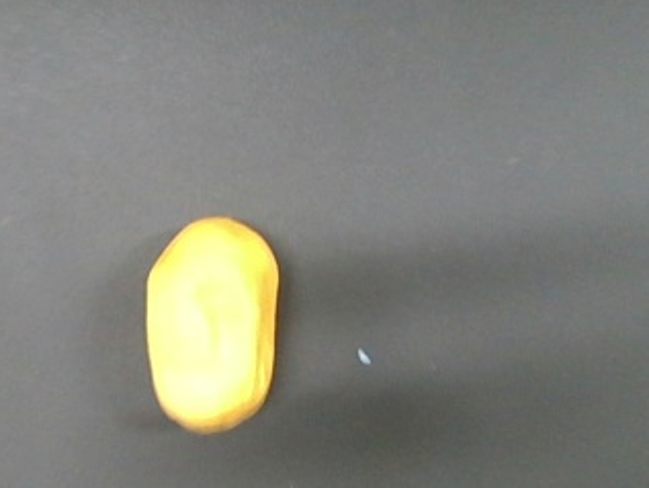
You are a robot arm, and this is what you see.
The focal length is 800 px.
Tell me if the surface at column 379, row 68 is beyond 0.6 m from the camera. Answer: No
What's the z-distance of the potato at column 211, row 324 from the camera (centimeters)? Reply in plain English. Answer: From the viewpoint of this photo, the potato at column 211, row 324 is 32.7 cm away.
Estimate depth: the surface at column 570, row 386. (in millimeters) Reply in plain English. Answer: From where the picture was taken, the surface at column 570, row 386 is about 407 mm away.
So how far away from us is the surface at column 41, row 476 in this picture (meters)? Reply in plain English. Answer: From the viewpoint of this photo, the surface at column 41, row 476 is 0.373 m away.
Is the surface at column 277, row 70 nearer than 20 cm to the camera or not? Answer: No
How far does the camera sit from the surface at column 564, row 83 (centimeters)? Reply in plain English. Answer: In camera coordinates, the surface at column 564, row 83 has a depth of 39.1 cm.
